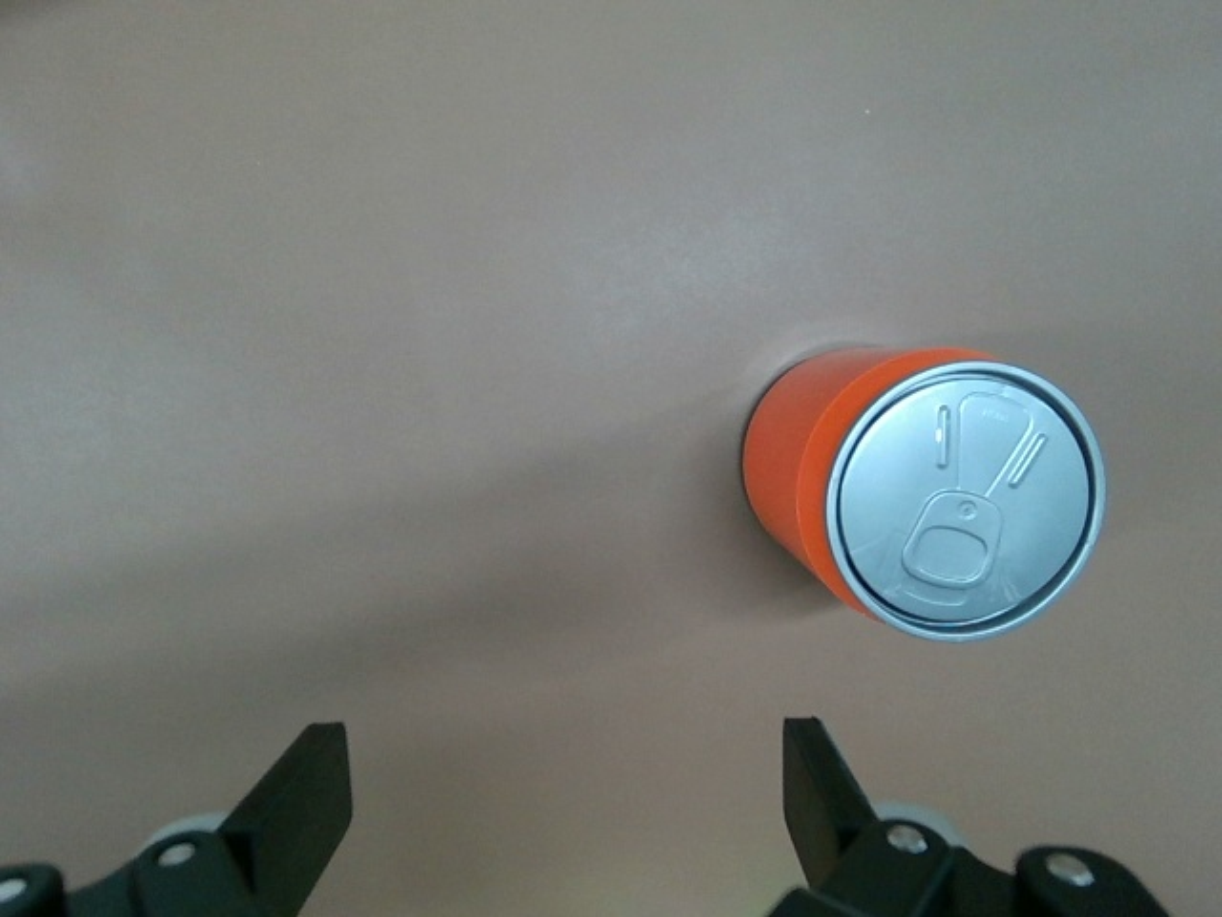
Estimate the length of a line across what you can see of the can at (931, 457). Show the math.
Real size ≈ 16.3 cm
Endpoints: (867, 613), (976, 352)
Apparent size = sqrt((976 - 867)^2 + (613 - 352)^2) = 283 px
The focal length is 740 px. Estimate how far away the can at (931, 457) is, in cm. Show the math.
Distance = focal length * real size / apparent size = 740 * 16.3 / 283 = 42.6 cm
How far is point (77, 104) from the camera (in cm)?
57.1
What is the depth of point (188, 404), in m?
0.608
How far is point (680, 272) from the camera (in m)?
0.599
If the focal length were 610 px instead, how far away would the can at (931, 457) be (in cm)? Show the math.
Distance = focal length * real size / apparent size = 610 * 16.3 / 283 = 35.1 cm
